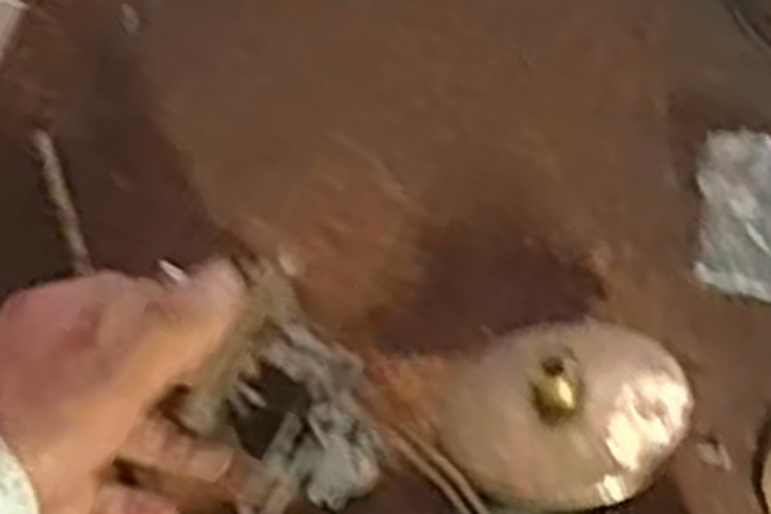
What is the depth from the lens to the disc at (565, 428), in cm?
54.9
